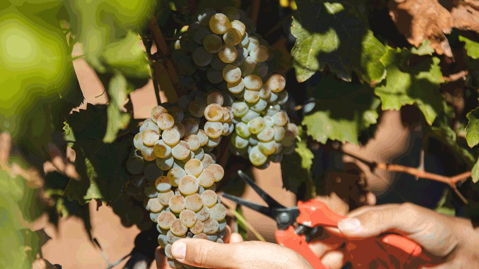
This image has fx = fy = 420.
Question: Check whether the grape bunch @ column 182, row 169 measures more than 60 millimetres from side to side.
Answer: Yes

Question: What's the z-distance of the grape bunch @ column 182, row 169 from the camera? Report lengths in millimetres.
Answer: 334

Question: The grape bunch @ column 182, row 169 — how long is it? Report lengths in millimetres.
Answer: 140

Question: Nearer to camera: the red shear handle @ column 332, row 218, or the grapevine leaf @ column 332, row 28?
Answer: grapevine leaf

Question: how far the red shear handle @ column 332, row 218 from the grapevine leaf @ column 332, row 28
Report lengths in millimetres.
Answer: 178

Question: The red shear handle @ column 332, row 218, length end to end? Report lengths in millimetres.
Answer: 126

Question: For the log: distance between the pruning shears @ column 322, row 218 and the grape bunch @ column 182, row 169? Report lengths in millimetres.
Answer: 155

